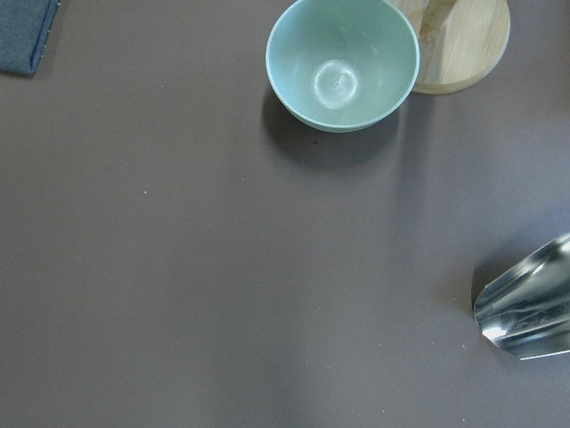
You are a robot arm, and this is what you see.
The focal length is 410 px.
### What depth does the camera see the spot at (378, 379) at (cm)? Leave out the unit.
37.2

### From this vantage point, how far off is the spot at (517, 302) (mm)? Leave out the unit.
356

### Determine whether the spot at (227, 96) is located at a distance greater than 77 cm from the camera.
No.

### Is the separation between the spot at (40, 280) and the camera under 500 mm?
Yes.

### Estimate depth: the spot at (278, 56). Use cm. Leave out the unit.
37.8

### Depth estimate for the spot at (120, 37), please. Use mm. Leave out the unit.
436

